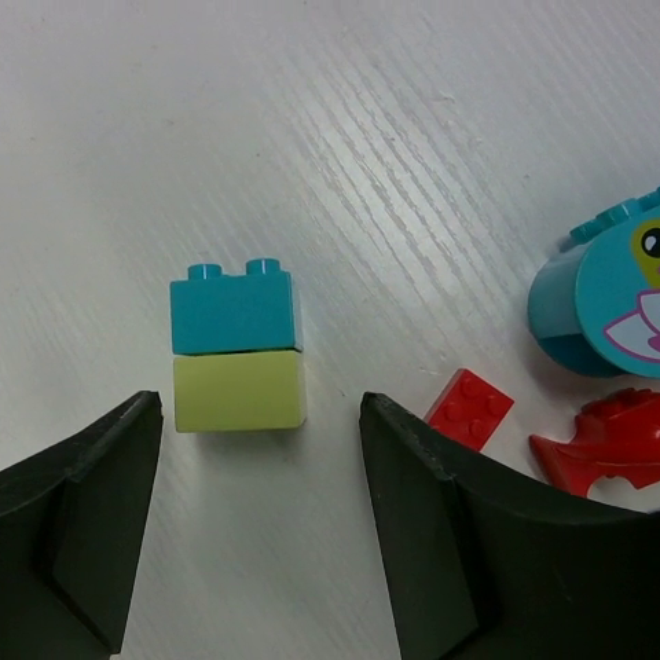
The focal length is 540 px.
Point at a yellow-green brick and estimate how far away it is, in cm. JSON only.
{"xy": [238, 392], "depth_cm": 13.4}
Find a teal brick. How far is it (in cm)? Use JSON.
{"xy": [233, 312], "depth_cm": 13.6}
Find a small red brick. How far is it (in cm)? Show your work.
Location: (466, 406)
Edges: (442, 392), (495, 429)
Size in pixels = sqrt((495 - 442)^2 + (429 - 392)^2) = 65 px
True size: about 1.7 cm
Distance = focal length * true size / size in pixels = 540 * 1.7 / 65 = 14.1 cm
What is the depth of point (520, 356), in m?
0.155
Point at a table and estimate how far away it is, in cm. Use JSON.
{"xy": [17, 151], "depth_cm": 18.2}
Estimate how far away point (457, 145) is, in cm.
16.1
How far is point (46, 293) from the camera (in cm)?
17.7
